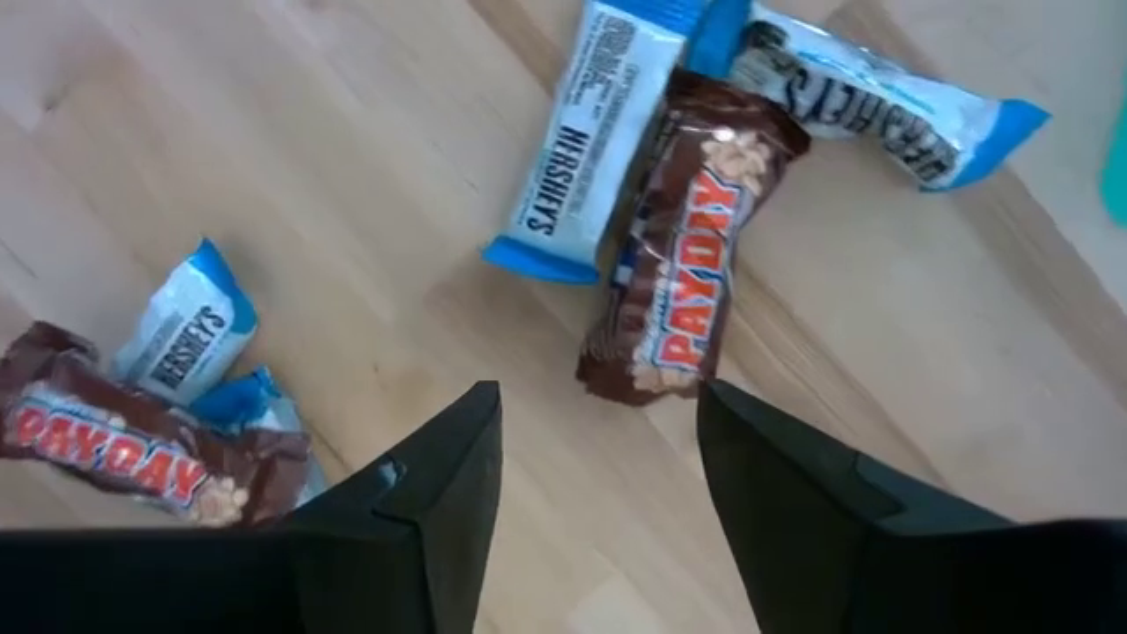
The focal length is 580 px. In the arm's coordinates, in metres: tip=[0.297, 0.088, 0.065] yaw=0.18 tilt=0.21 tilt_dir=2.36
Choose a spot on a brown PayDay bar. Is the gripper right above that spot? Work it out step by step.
Brown PayDay bar: pixel (692, 265)
Where the gripper would land: (622, 347)
Error right in the picture: about 0.018 m
Error up in the picture: about 0.023 m
Picture right, in the arm's axes = (cos(yaw), sin(yaw)) = (cos(0.18), sin(0.18)) = (0.984, 0.179)
Picture up, in the arm's axes = (-sin(yaw), cos(yaw)) = (-0.179, 0.984)
Move = error right * picture right + error up * picture up = 0.018 * (0.984, 0.179) + 0.023 * (-0.179, 0.984) = (0.014, 0.026) m
Target = tip + move = (0.297, 0.088) + (0.014, 0.026) = (0.311, 0.114) m
Distance to move = sqrt(0.014^2 + 0.026^2) = 0.030 m
Lined up (within 0.02 m)? 0.030 >= 0.02, so no
